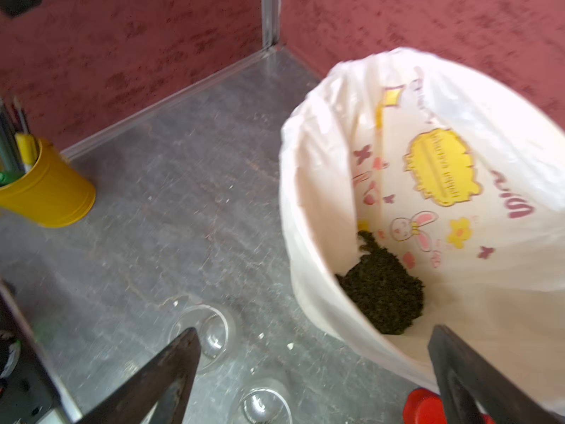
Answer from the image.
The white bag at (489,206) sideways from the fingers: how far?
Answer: right: 196 millimeters
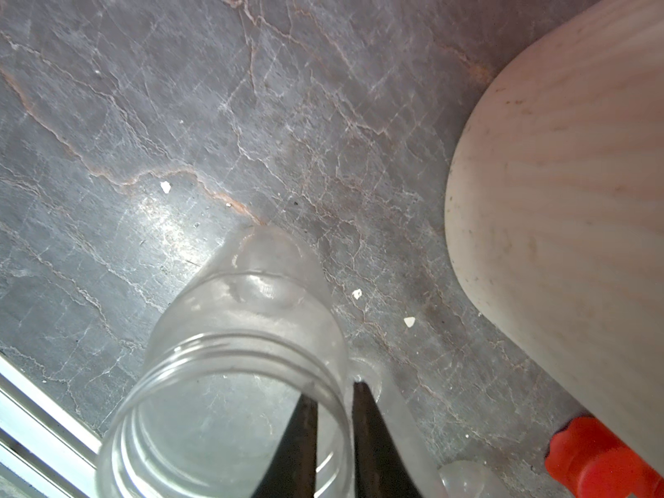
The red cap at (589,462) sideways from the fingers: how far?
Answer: right: 220 millimeters
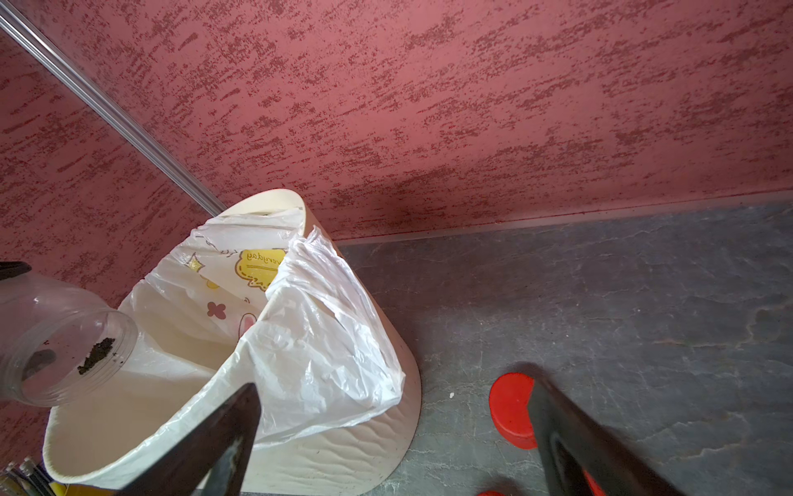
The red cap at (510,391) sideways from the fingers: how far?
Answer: right: 137 millimeters
